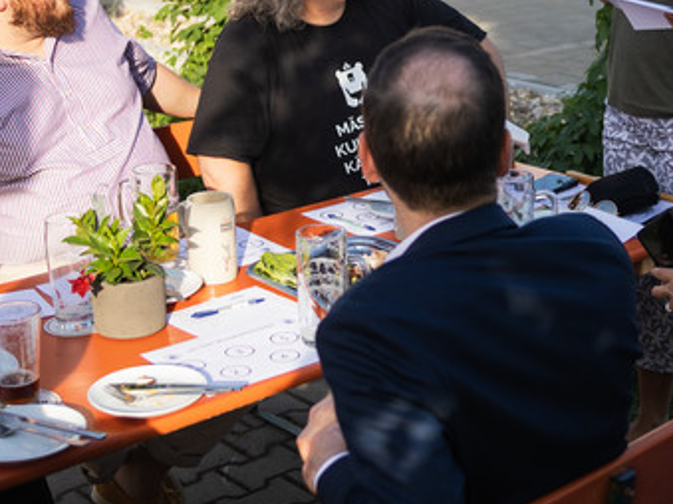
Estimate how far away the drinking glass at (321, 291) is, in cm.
276.0
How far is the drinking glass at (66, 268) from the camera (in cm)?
280.1
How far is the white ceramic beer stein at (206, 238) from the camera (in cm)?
297.9
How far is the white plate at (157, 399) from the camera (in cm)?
238.5
